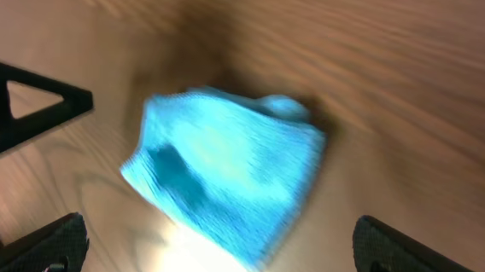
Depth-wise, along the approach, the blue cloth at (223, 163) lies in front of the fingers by fourteen centimetres.
